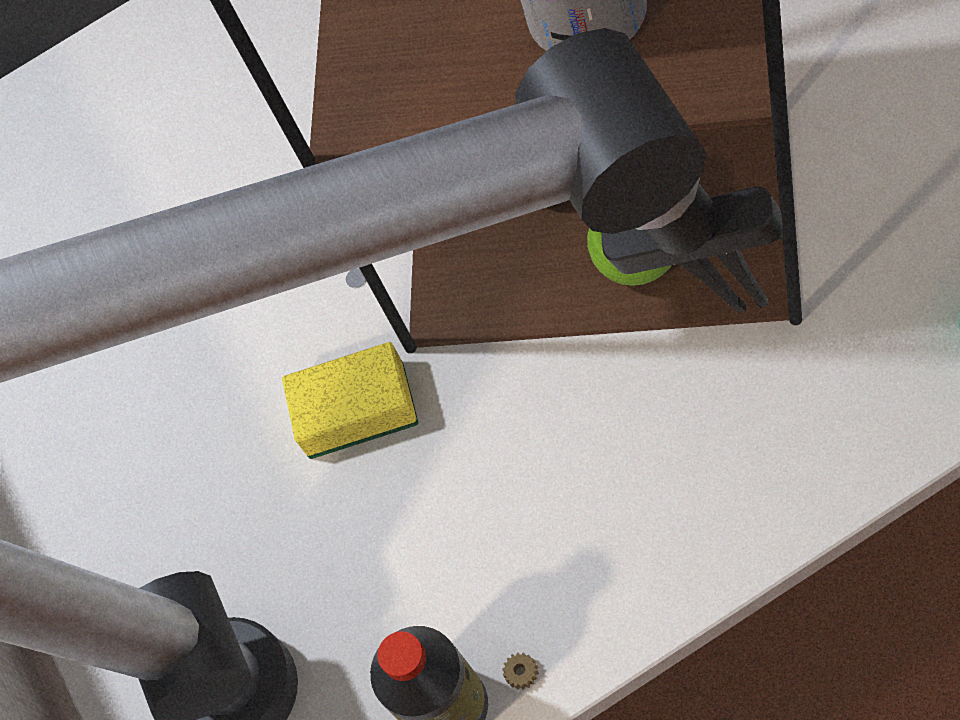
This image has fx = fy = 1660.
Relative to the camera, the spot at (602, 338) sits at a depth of 1.3 m.
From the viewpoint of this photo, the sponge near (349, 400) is 1.3 m away.
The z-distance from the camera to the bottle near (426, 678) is 1.1 m.
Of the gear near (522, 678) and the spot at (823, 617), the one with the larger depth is the spot at (823, 617).
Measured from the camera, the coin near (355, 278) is 1.4 m away.
